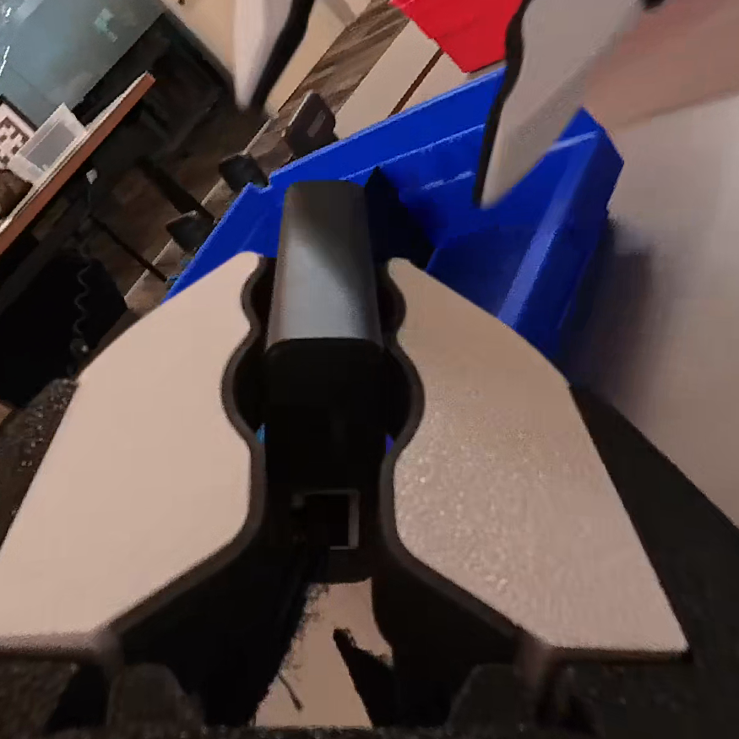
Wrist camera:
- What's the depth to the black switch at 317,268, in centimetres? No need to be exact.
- ~11 centimetres.
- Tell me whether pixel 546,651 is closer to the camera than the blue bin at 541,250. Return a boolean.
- True
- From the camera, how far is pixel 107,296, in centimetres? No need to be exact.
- ~190 centimetres.
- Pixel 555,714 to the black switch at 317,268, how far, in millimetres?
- ~68 millimetres.
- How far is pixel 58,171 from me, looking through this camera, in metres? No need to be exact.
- ~1.66 metres.
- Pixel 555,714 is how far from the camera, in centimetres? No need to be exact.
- ~7 centimetres.
